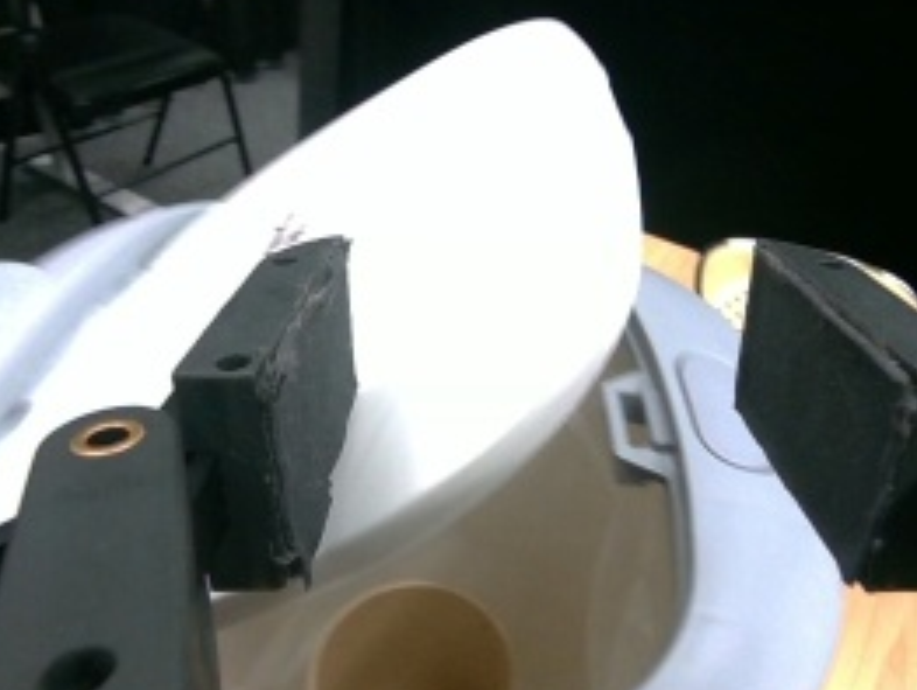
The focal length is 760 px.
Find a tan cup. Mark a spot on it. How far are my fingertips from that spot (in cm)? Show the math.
Where the fingertips would meet: pixel (565, 332), depth ≈ 11.2 cm
Tan cup: pixel (411, 663), depth ≈ 30.2 cm
Ahead = object depth − fingertip depth = 30.2 − 11.2 = 19.0 cm
Right of the fingertips ≈ -4.4 cm
Down from the fingertips ≈ 13.5 cm
Straight-line distance = √(ahead² + right² + down²) = √(19.0² + (-4.4)² + 13.5²) = 23.7 cm
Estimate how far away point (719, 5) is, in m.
1.057
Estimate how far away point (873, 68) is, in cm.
95.2
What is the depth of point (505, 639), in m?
0.282
